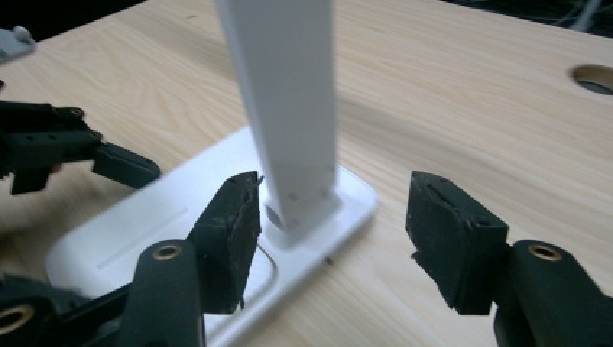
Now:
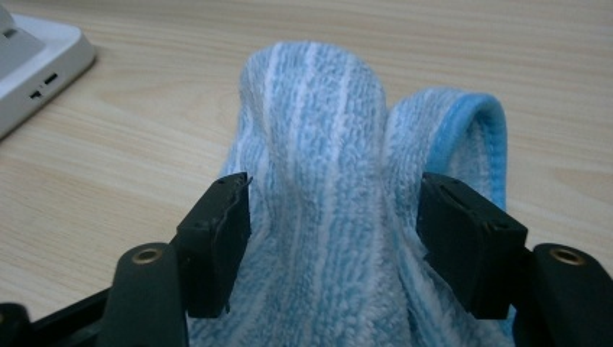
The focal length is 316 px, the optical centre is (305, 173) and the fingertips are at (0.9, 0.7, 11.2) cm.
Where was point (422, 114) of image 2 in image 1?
out of view
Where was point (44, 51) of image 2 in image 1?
[343, 211]
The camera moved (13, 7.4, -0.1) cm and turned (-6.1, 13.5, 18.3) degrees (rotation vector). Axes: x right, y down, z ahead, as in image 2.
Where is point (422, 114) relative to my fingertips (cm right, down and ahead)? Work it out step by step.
In image 1: out of view, so can't triangulate
Estimated depth ≈ 11.9 cm
Right of the camera = (x − centre x) × depth ÷ focal length = (422 − 305) × 11.9 ÷ 316 = 4.4 cm
Down from the camera = (y − centre y) × depth ÷ focal length = (114 − 173) × 11.9 ÷ 316 = -2.2 cm
Offset = (right, down, depth) − fingertips = (4.4, -2.2, 11.9) − (0.9, 0.7, 11.2) = (3.5, -2.9, 0.7) cm
Between the fingers? no
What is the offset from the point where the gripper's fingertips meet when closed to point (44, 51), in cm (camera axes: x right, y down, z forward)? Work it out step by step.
In image 1: (343, 211)
Lens distortion: small
Without the rotation = (343, 211) rotated by (6.1, -13.5, -18.3) degrees = (274, 176)
Shift in x = 274 − 44 = 230 px
Pixels from centre = 274 − 305 = -31 px
Depth = (focal length × move right − pixels from centre × move ahead) ÷ shift = (316 × 13 − (-31) × (-0.1)) ÷ 230 = (4108 − 3.1) ÷ 230 = 4104.9 ÷ 230 = 17.8 cm
Right of the camera ≈ -14.9 cm
Down from the camera ≈ -7.0 cm
Offset = (right, down, depth) − fingertips = (-14.9, -7.0, 17.8) − (0.9, 0.7, 11.2) = (-15.8, -7.7, 6.6) cm
Between the fingers? no
